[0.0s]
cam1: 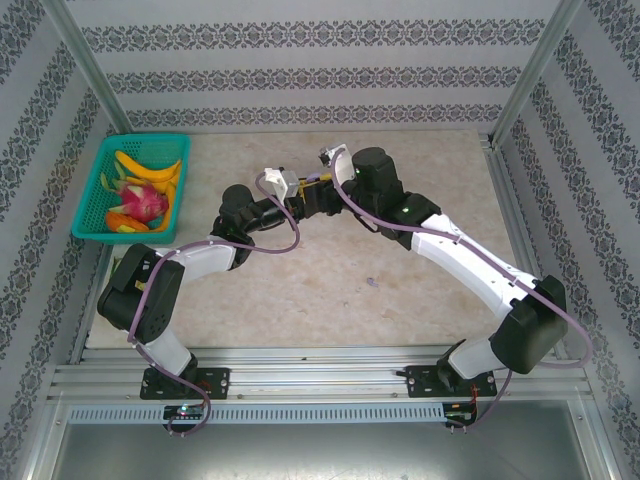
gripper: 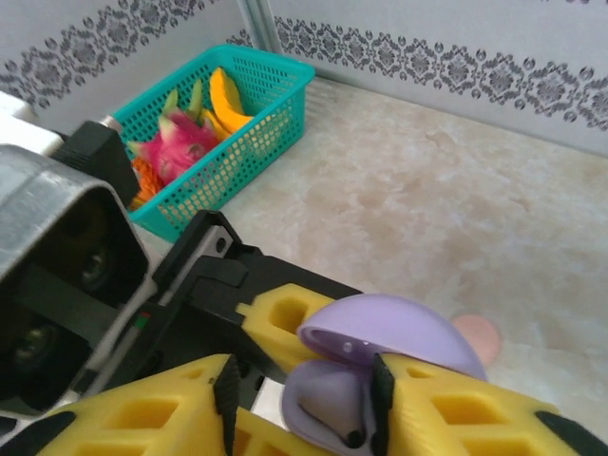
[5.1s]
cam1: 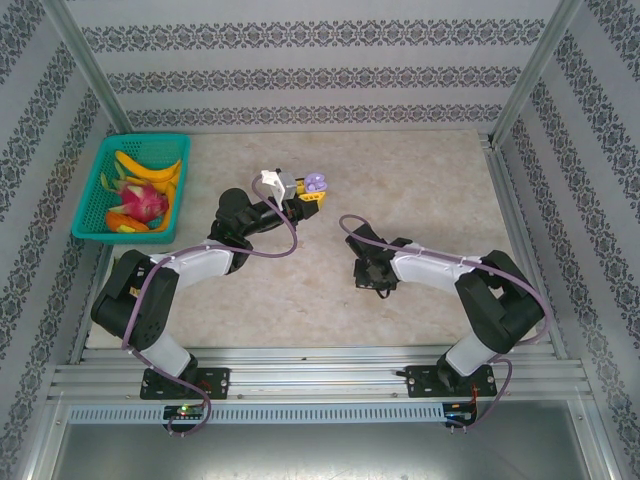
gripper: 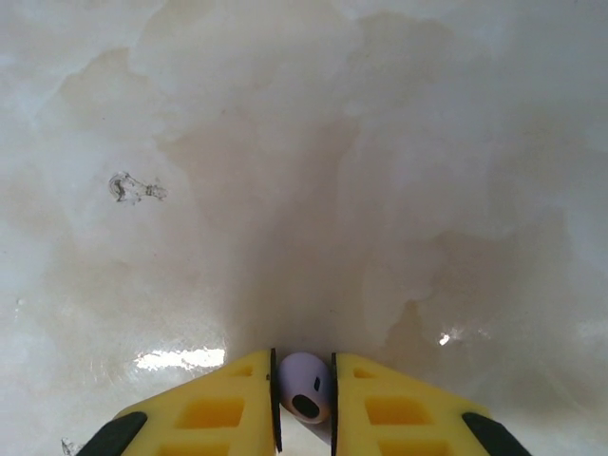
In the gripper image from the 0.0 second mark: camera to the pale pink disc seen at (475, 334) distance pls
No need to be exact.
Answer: About 34 cm.
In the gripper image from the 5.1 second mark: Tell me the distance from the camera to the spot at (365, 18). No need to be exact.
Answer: About 8 cm.
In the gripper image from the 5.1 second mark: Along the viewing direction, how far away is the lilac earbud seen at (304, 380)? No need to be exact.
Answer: About 9 cm.
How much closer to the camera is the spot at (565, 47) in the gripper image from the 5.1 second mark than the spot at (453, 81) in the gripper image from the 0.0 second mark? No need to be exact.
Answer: 45 cm.
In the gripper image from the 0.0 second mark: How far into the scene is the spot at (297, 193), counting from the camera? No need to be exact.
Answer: About 54 cm.
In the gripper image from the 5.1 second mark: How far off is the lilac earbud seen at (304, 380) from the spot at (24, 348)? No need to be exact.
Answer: About 8 cm.
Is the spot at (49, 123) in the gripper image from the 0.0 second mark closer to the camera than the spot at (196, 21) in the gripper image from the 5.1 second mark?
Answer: No.
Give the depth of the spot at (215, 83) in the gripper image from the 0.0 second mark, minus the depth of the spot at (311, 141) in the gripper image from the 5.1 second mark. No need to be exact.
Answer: 55 cm.
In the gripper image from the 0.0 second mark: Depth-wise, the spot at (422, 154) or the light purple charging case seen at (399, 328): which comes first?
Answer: The light purple charging case seen at (399, 328).
